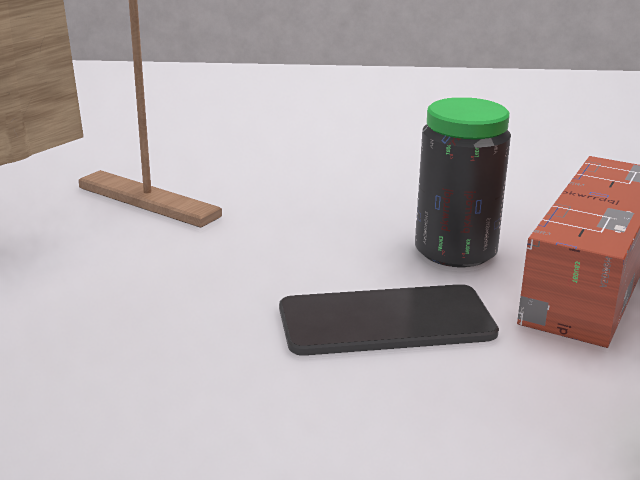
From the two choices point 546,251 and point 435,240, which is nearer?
point 546,251

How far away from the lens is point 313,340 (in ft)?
2.123

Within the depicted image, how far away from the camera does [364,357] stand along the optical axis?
64.3 cm

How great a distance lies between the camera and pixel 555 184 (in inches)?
36.88

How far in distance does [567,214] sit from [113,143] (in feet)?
1.799

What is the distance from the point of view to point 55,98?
0.733m

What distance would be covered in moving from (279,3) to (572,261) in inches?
134.63

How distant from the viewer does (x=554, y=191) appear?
920 mm

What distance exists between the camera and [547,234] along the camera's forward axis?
658 mm

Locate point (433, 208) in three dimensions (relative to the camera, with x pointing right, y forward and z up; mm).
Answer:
(94, 750, 26)

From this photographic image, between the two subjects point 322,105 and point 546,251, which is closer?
point 546,251

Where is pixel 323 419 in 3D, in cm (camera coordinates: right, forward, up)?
(0.2, 57.9, -11.5)

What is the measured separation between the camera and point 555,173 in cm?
96.4

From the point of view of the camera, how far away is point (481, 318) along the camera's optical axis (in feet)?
2.224

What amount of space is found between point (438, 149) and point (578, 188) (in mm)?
120

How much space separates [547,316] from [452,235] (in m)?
0.116

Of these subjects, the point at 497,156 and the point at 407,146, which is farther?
the point at 407,146

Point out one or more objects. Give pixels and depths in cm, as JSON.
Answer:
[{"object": "phone", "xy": [385, 319], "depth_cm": 67.5}, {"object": "box", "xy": [585, 255], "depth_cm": 63.8}]
